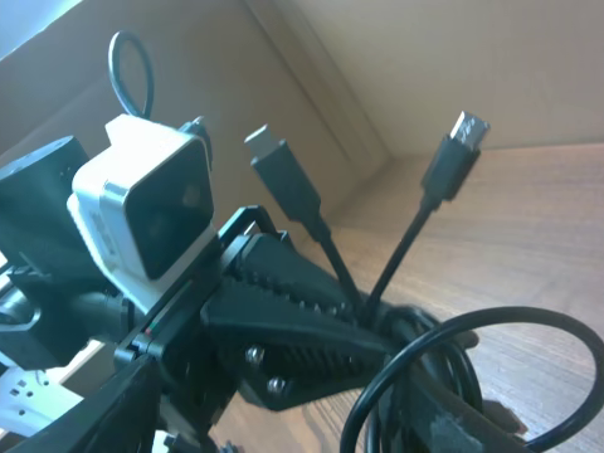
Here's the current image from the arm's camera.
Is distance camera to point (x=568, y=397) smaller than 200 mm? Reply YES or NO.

NO

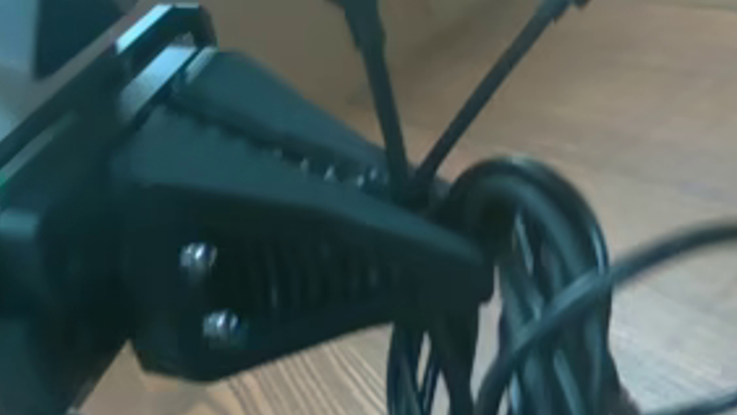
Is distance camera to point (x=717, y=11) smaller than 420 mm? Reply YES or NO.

NO

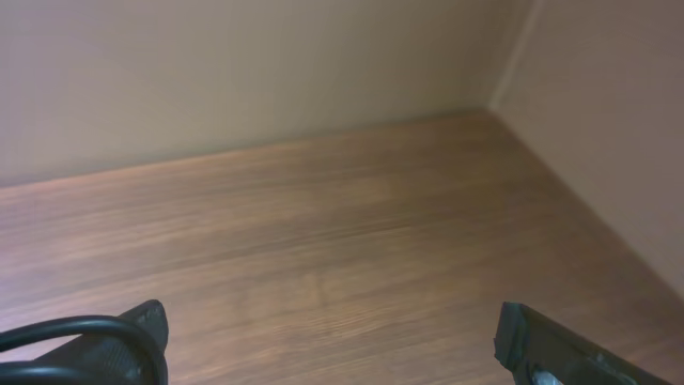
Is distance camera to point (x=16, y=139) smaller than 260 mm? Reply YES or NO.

NO

